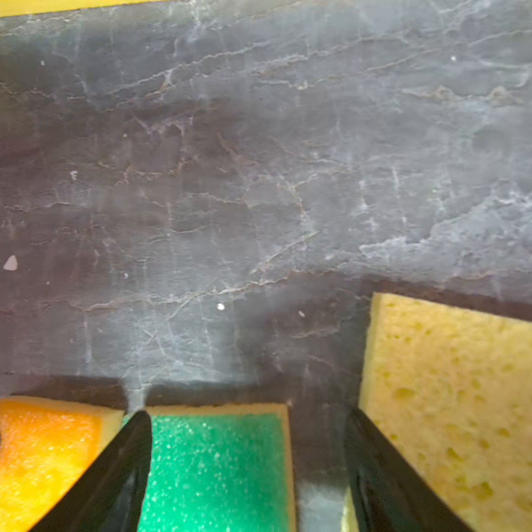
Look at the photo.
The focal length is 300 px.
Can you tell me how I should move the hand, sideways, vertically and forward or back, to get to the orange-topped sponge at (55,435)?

8.0 centimeters to the left, 3.4 centimeters down and 2.2 centimeters forward

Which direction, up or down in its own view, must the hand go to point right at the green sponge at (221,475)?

down

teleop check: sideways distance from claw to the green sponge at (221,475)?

0.7 centimeters to the left

